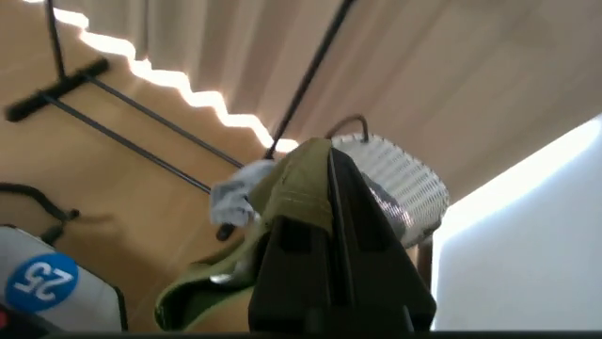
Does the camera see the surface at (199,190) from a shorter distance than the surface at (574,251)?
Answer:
nope
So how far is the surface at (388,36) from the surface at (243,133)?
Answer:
about 61.0 cm
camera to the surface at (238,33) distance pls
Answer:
about 105.0 cm
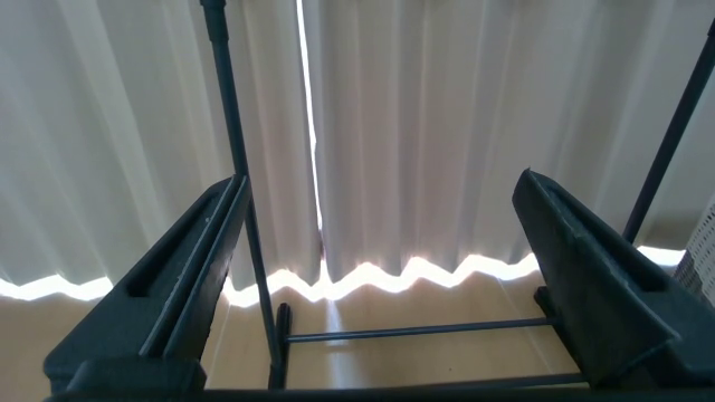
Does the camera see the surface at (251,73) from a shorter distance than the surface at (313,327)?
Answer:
yep
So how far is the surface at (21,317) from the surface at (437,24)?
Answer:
about 142.4 cm
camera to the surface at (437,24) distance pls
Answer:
about 79.4 cm
